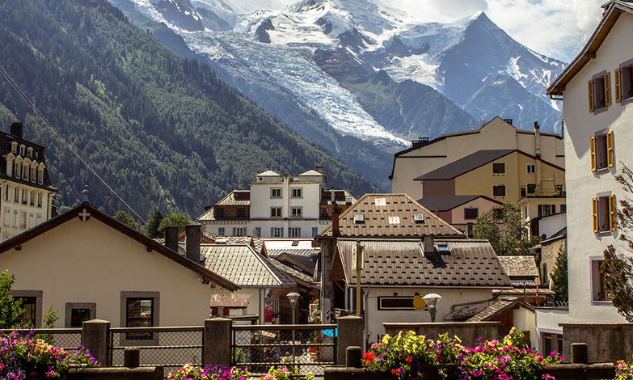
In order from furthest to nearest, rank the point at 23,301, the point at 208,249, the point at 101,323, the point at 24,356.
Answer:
the point at 208,249 → the point at 23,301 → the point at 101,323 → the point at 24,356

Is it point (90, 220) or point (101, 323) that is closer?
point (101, 323)

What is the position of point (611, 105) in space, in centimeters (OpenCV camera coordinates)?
(1342, -384, 3543)

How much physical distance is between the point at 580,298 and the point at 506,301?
3416 mm

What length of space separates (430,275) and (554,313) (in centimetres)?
943

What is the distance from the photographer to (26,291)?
101 feet

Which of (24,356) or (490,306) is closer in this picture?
(24,356)

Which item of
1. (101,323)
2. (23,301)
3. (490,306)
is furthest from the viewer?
(490,306)

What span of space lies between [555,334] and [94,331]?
23.0 meters

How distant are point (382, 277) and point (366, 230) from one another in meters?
11.0

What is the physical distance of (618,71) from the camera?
34839mm

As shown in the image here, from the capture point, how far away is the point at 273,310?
5536 centimetres

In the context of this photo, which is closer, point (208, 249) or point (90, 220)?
point (90, 220)

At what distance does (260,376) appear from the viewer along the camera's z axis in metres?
14.8

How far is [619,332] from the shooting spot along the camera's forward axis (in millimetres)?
18430

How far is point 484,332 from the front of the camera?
20253 mm

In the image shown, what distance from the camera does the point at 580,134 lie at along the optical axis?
38.2 m

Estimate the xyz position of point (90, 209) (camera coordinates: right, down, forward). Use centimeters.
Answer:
(-900, 76, 3105)

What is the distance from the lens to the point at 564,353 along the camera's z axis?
60.4 ft

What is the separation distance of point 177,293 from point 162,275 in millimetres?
932

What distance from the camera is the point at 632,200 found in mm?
32520

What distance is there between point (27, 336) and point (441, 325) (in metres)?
9.43

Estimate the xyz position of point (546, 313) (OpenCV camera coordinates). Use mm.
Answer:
(10296, 5509, 34792)
